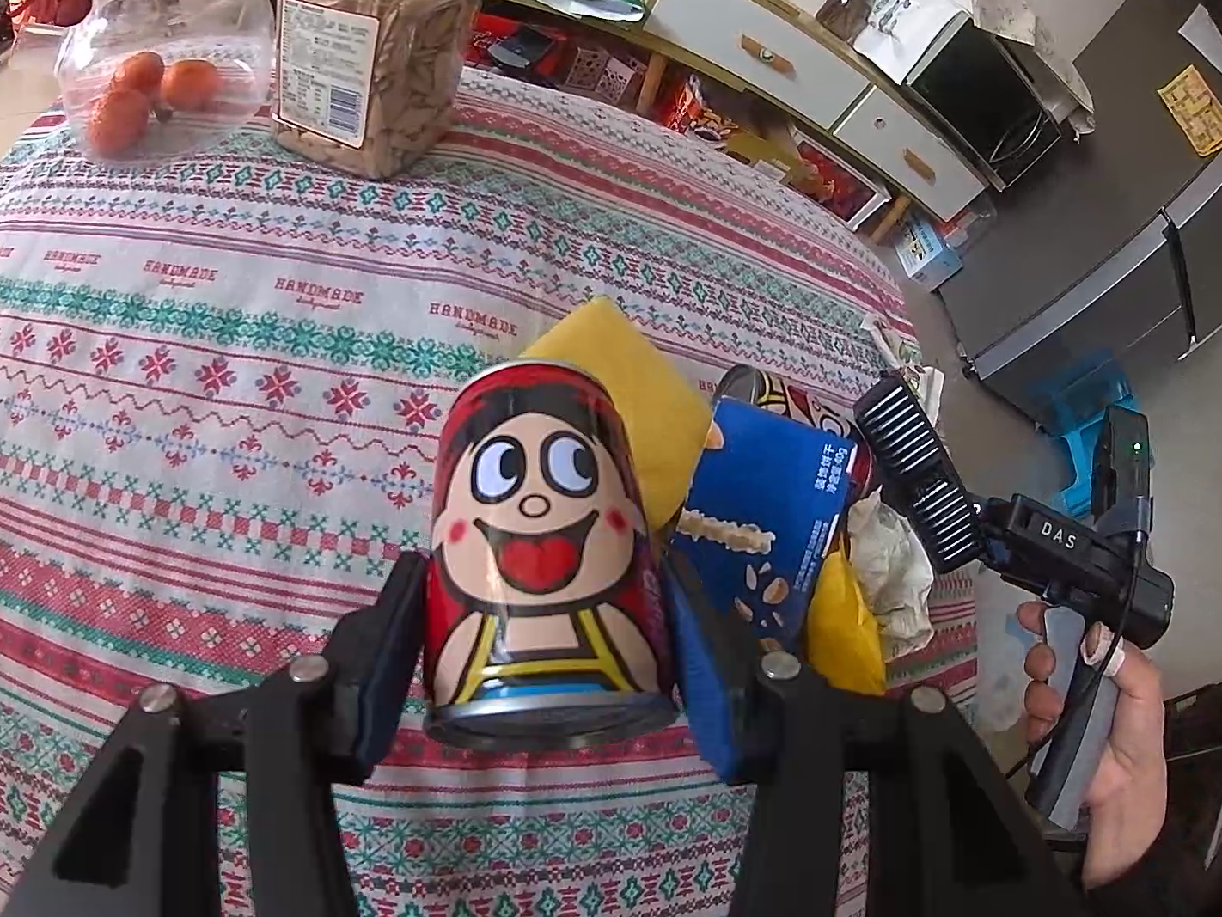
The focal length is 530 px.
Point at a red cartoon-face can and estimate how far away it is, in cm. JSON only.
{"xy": [547, 638], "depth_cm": 8.3}
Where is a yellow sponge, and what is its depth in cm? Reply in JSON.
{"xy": [662, 410], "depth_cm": 21.0}
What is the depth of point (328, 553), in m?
0.168
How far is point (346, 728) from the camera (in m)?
0.065
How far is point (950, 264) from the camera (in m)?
1.114
